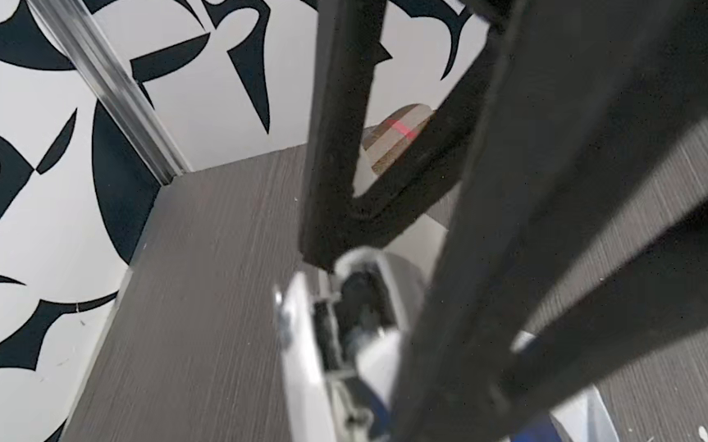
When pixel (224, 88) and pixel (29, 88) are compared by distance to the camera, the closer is pixel (29, 88).
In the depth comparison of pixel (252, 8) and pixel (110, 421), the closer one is pixel (110, 421).
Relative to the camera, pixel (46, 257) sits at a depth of 0.540 metres.
